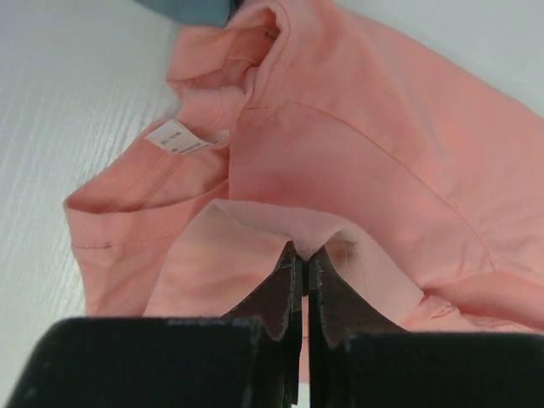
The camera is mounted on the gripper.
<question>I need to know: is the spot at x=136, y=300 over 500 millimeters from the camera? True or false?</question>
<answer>false</answer>
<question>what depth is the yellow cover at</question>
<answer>There isn't a yellow cover in this view.</answer>
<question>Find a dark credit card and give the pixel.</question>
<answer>I don't see the dark credit card anywhere in the frame.</answer>
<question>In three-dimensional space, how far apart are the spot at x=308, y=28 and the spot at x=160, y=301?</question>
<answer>171 millimeters</answer>
